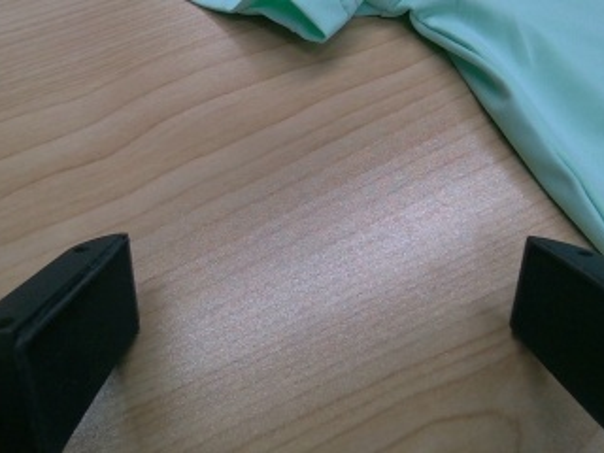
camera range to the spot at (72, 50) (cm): 14
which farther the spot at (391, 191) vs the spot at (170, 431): spot at (391, 191)
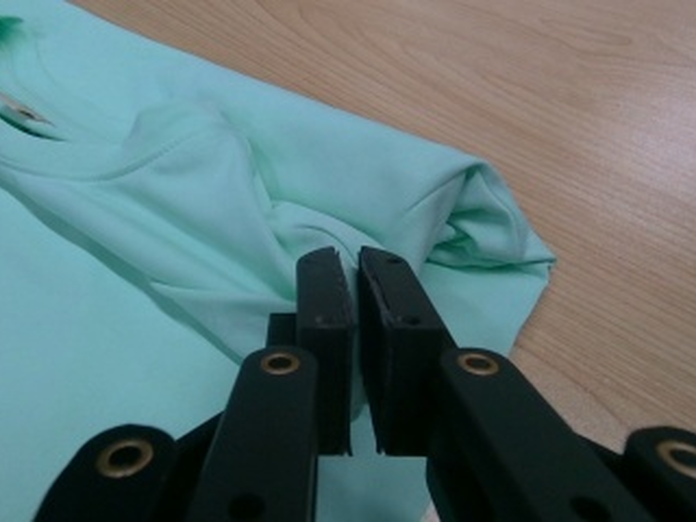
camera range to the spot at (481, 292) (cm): 12
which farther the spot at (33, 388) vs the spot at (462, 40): spot at (462, 40)
